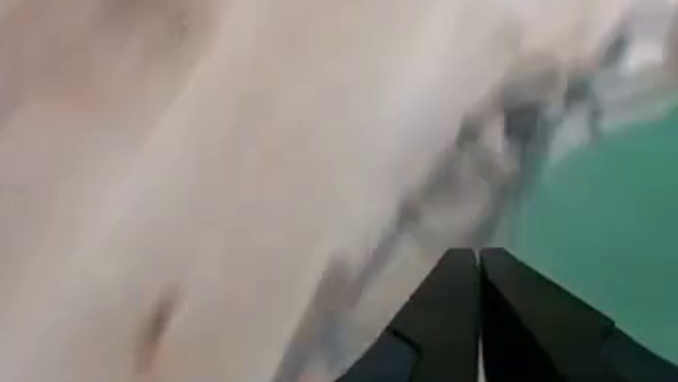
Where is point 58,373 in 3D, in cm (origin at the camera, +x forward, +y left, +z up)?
(24.1, 9.8, -6.4)

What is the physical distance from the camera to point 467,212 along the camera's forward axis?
0.992ft

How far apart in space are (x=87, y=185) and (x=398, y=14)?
160 mm

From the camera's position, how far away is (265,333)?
0.869ft

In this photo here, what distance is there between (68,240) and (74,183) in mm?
22

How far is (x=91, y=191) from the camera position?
25.4 centimetres

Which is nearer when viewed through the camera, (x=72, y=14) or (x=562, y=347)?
(x=562, y=347)

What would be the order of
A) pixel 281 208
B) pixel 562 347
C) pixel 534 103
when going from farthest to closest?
pixel 534 103 → pixel 281 208 → pixel 562 347

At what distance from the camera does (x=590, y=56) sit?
34.3 centimetres

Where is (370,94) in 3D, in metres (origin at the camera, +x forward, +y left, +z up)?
(0.298, -0.016, 0.046)

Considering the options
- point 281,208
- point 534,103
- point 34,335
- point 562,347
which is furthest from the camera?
point 534,103

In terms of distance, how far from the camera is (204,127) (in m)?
0.27

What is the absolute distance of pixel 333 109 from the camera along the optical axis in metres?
0.29

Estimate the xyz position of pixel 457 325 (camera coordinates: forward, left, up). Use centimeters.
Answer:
(7.5, -1.4, -1.6)

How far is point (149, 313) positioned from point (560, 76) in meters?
0.23

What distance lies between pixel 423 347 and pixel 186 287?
0.20 m

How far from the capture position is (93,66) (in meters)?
0.26

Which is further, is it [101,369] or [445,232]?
[445,232]

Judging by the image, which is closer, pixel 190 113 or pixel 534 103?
pixel 190 113

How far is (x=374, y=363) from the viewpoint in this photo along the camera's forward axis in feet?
0.22

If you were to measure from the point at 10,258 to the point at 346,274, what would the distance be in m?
0.13

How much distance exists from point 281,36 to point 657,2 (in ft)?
0.78

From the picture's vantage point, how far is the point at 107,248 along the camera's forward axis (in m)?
0.25
